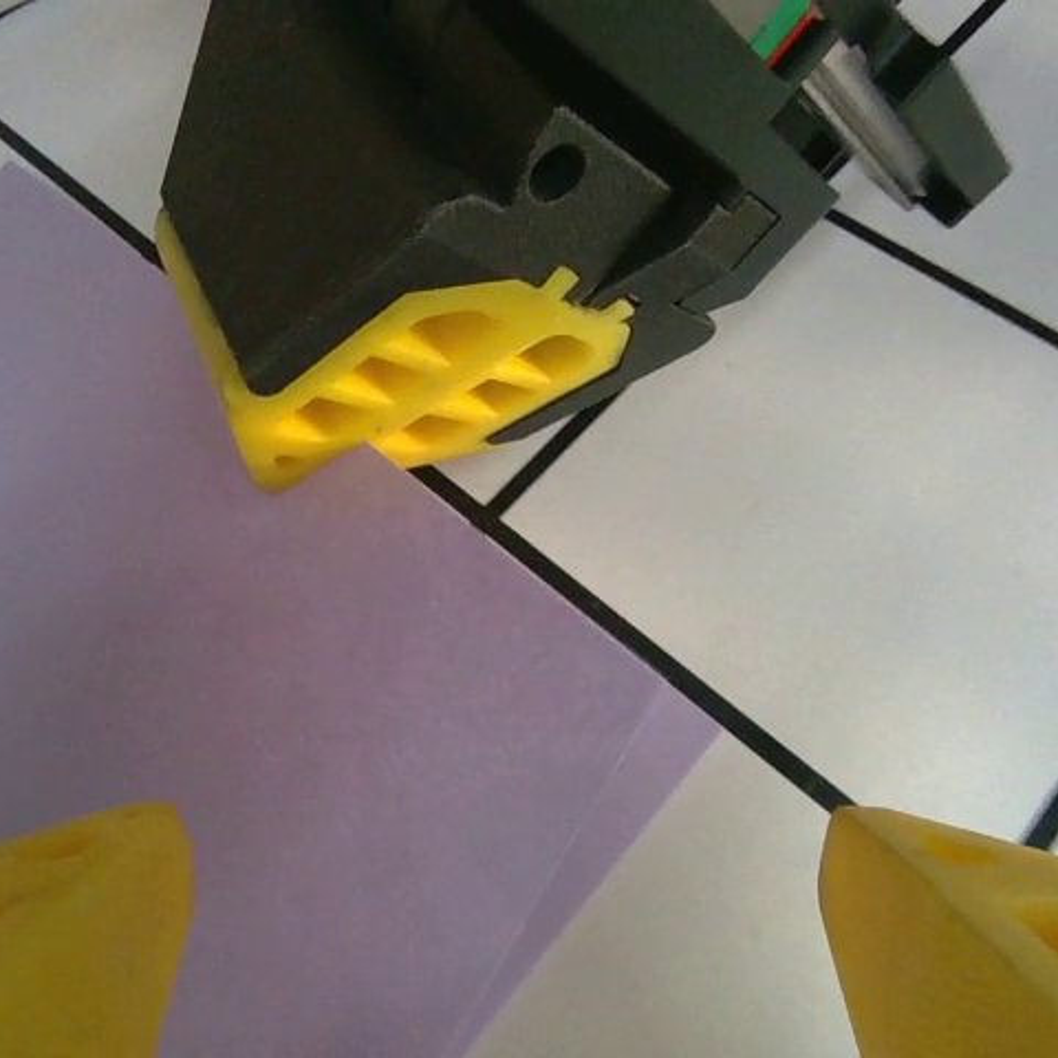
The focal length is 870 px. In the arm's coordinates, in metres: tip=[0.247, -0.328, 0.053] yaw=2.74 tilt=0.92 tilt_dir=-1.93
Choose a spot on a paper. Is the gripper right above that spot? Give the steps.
Paper: pixel (56, 605)
Going straight down, the gripper lands at: (515, 884)
Error right in the image ≈ -0.084 m
Error up in the image ≈ 0.048 m
Image right, in the arm's axes = (cos(yaw), sin(yaw)) = (cos(2.74), sin(2.74)) = (-0.920, 0.391)
Image up, in the arm's axes = (-sin(yaw), cos(yaw)) = (-0.391, -0.920)
Move = error right × image right + error up × image up = -0.084 × (-0.920, 0.391) + 0.048 × (-0.391, -0.920) = (0.059, -0.077) m
Goal = tip + move = (0.247, -0.328) + (0.059, -0.077) = (0.306, -0.405) m
Distance to move = √(0.059² + (-0.077)²) = 0.097 m
Lined up (within 0.02 m)? 0.097 ≥ 0.02, so no
